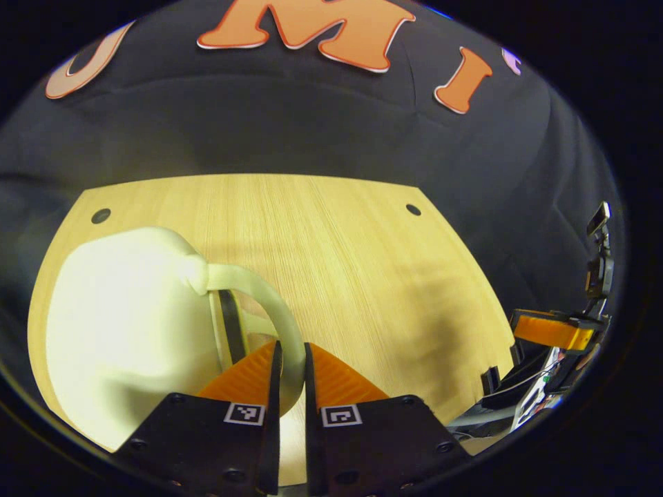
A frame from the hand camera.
<question>How far apart, point to point, are pixel <304, 106> and pixel <314, 117>? Measure in millimetres.</question>
<answer>41</answer>
<question>How far apart, point to point, are pixel <349, 264> and pixel <415, 330>? Measure in millimetres.</question>
<answer>211</answer>
<question>How far apart, point to point, are pixel <338, 334> and pixel <144, 136>? Measure in millimetres.</question>
<answer>628</answer>
<question>Estimate how far from the lens pixel <144, 136> is. Measure in millimetres.</question>
<answer>300</answer>
